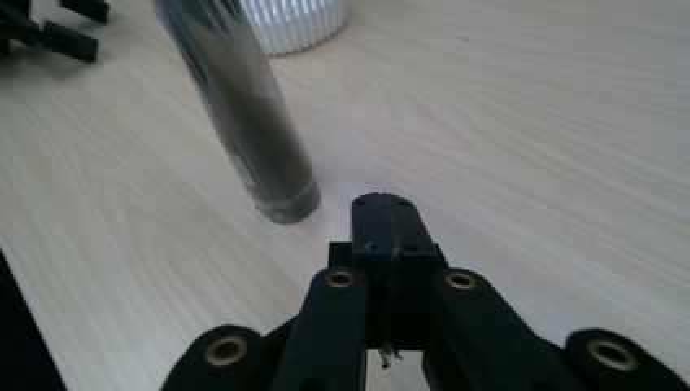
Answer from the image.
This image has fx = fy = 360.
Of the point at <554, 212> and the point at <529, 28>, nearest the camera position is the point at <554, 212>.
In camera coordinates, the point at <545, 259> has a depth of 17 centimeters.
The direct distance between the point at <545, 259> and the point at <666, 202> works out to 7 centimeters.
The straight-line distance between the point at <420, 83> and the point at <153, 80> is 23 centimeters.
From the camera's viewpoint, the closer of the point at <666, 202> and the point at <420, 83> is the point at <666, 202>.
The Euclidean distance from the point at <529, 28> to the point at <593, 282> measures 22 centimeters.
